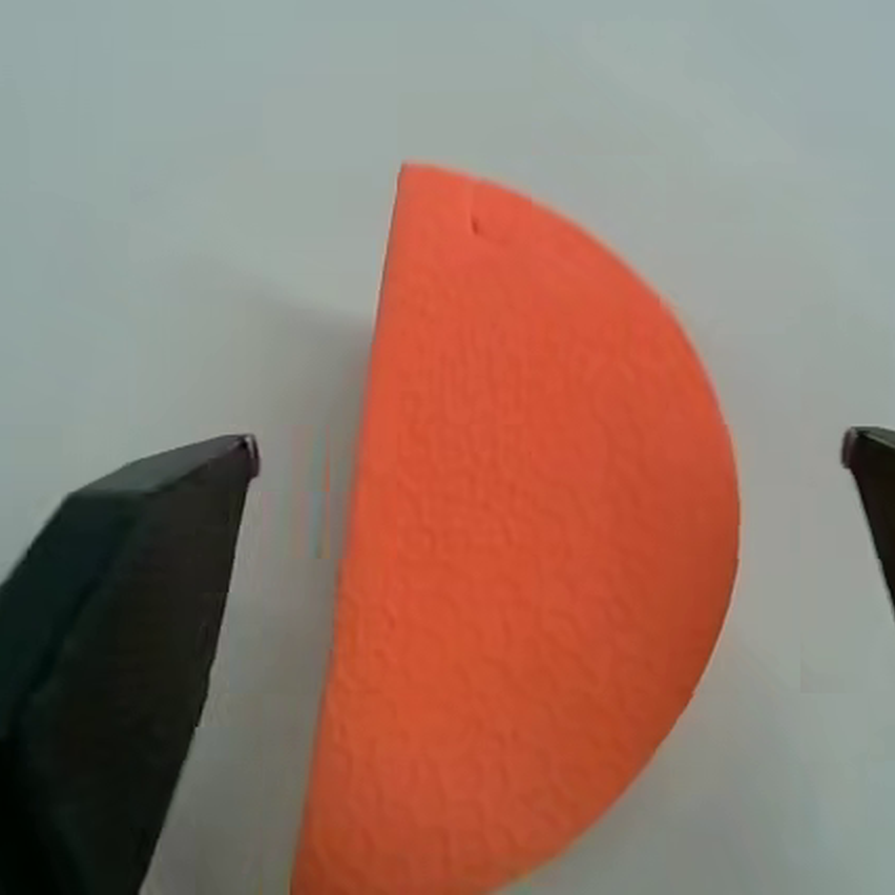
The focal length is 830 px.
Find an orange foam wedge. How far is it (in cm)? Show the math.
Position in the image: (526, 578)
Edges: (349, 528), (731, 585)
Size in pixels = sqrt((731 - 349)^2 + (585 - 528)^2) = 386 px
True size ≈ 4.6 cm
Depth = focal length * true size / size in pixels = 830 * 4.6 / 386 = 9.9 cm
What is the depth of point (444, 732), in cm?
8.6
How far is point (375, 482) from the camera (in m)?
0.10
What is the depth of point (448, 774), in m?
0.08
